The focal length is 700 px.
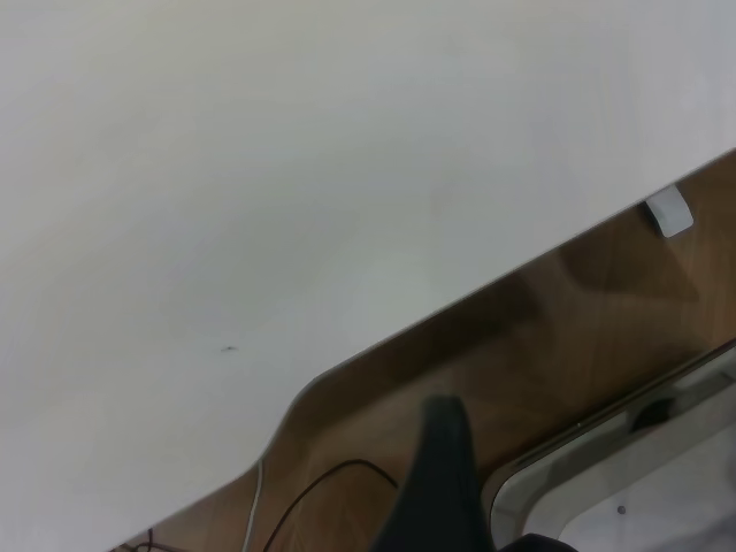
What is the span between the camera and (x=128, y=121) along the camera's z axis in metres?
0.366

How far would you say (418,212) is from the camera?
360 millimetres

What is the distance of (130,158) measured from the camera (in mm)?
361

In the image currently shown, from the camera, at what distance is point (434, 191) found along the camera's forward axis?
1.187ft

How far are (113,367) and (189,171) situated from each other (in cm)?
10.4

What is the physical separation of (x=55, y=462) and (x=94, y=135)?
0.162 metres

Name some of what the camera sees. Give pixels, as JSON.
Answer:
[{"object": "small white tag", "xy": [669, 214]}, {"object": "pale framed panel", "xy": [621, 493]}]

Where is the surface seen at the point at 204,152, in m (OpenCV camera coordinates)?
(-0.088, -0.068, 0.364)

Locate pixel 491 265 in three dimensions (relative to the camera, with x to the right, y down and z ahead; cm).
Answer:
(5.9, -1.0, 35.8)

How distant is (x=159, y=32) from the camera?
37.9cm

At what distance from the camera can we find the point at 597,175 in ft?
1.175

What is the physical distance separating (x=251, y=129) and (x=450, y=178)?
4.19 inches

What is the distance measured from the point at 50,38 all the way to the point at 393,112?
0.184 metres

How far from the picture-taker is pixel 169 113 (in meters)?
0.368

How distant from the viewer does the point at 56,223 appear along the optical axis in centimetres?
35.1
